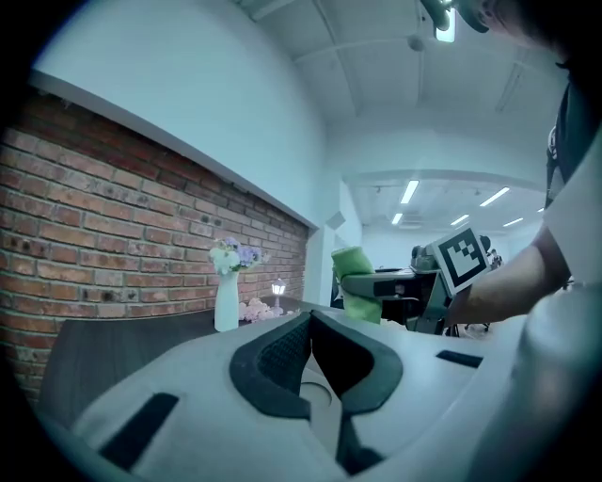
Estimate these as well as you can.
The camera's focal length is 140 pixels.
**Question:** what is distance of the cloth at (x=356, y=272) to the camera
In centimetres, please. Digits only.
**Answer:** 20

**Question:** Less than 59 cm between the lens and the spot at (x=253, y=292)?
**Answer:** nope

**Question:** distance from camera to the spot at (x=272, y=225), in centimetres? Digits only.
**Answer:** 105

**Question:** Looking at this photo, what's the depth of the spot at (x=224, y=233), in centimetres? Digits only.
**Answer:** 69

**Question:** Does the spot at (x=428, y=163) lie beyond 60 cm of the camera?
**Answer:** yep

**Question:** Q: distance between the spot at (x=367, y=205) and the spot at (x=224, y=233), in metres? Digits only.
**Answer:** 4.41

